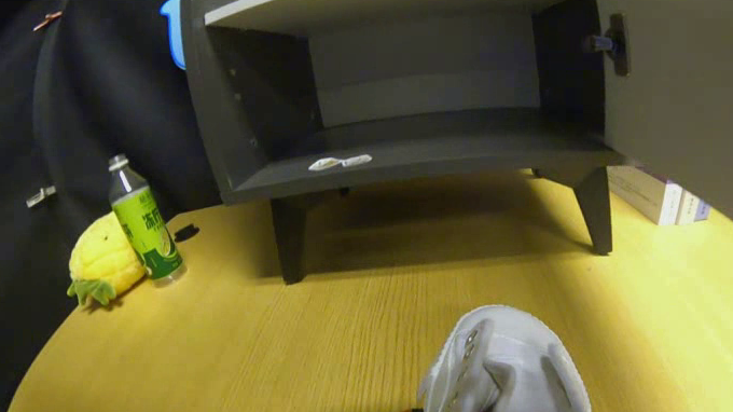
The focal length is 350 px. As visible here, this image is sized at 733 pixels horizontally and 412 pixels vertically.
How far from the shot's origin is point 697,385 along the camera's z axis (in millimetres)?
113

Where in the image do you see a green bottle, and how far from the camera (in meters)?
[144,221], 0.410 meters

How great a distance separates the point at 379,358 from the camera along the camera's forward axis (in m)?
0.224

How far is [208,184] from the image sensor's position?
28.83 inches

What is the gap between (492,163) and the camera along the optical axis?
0.261 metres

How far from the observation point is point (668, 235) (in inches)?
10.66

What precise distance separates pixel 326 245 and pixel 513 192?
10.16 inches

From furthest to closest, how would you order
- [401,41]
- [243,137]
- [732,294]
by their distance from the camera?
[401,41]
[243,137]
[732,294]

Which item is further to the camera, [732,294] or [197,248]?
[197,248]

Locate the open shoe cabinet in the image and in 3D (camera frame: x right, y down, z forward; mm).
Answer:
[406,143], at (37, -69, 335)

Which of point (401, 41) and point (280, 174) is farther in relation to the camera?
point (401, 41)

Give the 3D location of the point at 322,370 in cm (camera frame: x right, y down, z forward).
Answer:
(-3.6, 13.1, 22.5)

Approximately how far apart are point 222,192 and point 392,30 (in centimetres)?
36.6

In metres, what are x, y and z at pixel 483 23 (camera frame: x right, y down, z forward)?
(0.151, -0.322, 0.442)

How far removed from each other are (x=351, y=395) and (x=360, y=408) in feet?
0.045

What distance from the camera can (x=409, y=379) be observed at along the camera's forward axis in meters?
0.199

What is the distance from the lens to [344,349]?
0.792 feet

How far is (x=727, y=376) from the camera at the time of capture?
10.6 centimetres

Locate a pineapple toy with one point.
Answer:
(104, 264)

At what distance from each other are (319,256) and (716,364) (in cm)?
39.5
